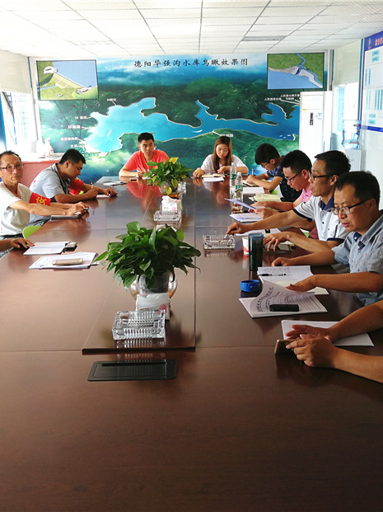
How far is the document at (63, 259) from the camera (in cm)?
285.1
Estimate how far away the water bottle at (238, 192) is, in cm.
455.0
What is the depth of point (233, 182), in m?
4.667
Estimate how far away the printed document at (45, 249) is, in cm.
311.6
